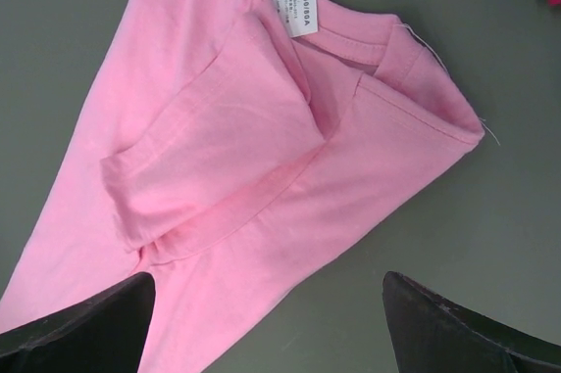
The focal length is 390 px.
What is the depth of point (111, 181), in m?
0.329
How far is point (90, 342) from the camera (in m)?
0.097
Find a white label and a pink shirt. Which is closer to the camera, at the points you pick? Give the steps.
White label: at (295, 3), depth ≈ 21.7 cm
Pink shirt: at (239, 150), depth ≈ 25.9 cm
Depths: 21.7 < 25.9
Answer: white label
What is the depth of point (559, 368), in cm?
6.3
